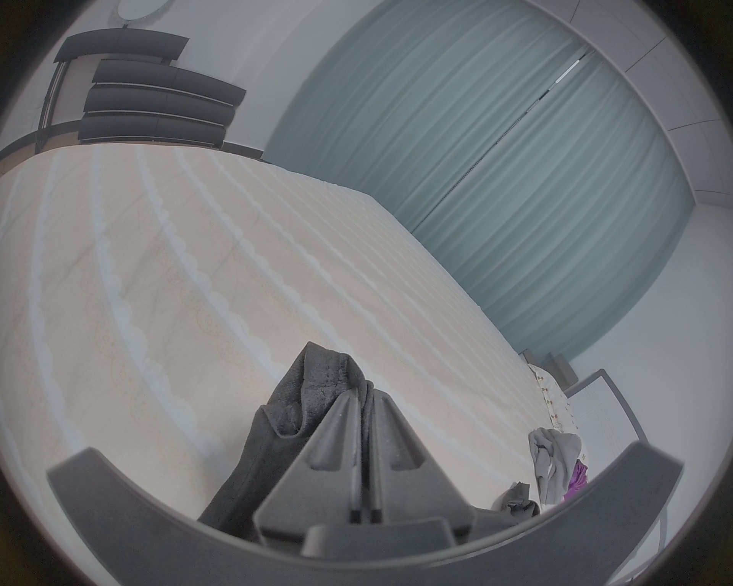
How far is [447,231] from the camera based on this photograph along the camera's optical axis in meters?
1.251

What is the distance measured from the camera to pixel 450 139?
40.79 inches

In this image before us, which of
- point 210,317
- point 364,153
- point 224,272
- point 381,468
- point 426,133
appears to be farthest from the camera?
point 364,153

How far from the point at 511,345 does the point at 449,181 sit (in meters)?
1.297

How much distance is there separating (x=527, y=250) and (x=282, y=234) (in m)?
1.458

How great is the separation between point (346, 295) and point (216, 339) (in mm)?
180

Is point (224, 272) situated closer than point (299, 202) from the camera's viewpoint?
Yes

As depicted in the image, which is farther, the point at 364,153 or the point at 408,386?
the point at 364,153

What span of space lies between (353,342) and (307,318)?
61mm

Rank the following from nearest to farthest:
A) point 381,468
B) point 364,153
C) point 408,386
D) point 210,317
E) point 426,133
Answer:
point 381,468, point 210,317, point 408,386, point 426,133, point 364,153

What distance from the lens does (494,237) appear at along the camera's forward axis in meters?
1.144

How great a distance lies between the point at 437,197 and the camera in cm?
120.4

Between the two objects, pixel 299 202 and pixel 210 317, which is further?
pixel 299 202

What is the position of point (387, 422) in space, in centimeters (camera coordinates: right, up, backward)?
(0.8, -5.0, -6.8)

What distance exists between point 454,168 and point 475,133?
0.292 m

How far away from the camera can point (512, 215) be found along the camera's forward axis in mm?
1053

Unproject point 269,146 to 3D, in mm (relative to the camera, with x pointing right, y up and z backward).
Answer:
(-946, 1445, -1551)

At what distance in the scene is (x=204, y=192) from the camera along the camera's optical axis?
0.715 feet

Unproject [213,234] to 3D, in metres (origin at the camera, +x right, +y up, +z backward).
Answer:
(-0.177, 0.068, -0.190)

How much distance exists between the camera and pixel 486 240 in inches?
46.18

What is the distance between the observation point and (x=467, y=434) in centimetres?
23.8

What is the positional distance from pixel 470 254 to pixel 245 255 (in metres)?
1.362

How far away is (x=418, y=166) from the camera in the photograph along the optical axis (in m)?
1.179
